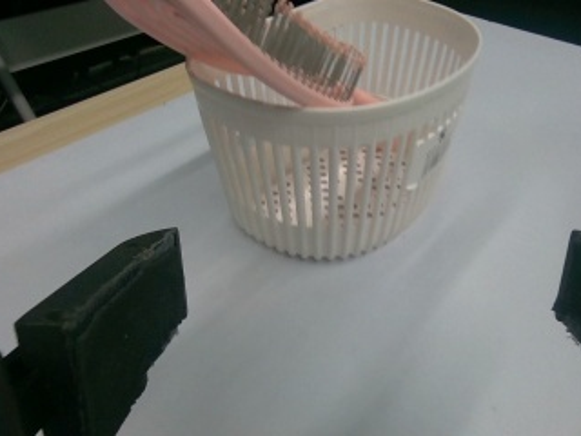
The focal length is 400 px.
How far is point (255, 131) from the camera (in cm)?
16.5
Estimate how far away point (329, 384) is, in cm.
18.1
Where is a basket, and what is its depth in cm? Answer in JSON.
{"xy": [329, 171], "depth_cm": 17.3}
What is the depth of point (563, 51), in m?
0.444
